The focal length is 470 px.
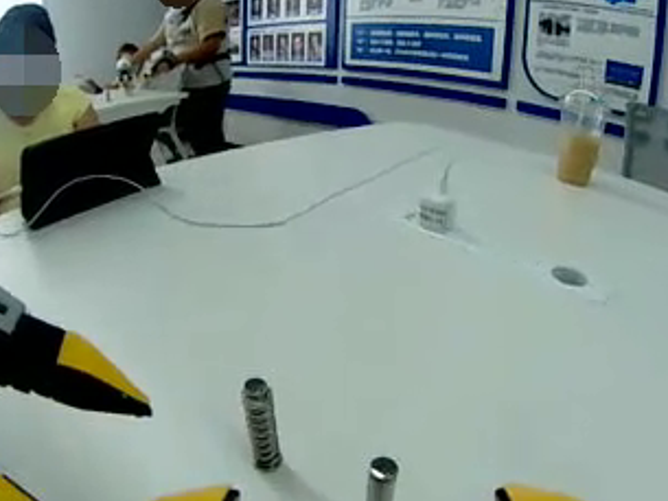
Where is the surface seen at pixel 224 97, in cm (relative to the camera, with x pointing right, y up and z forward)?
(-61.9, 85.9, 243.6)

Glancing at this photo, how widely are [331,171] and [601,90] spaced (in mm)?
1673

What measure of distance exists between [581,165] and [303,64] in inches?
108.89

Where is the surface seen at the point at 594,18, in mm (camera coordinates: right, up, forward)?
(1144, 1073, 1644)

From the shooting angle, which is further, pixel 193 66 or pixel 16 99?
pixel 193 66

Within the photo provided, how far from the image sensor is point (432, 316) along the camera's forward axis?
0.369 meters

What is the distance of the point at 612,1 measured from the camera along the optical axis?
154.7cm

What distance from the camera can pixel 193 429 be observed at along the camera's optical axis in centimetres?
25.4

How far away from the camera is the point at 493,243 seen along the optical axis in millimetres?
500

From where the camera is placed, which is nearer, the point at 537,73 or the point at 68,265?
the point at 68,265

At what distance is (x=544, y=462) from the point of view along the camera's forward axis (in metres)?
0.225

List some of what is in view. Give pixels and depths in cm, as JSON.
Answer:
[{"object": "laptop", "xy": [88, 162], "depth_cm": 58.9}, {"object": "tan cup", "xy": [581, 143], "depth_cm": 70.7}]

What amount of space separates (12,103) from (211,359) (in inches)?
36.34

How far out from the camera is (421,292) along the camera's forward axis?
0.403m

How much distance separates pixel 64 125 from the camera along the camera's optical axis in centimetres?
95.5

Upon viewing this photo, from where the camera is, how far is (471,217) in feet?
1.886

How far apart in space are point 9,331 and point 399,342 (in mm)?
261

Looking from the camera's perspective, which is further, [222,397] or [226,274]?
[226,274]
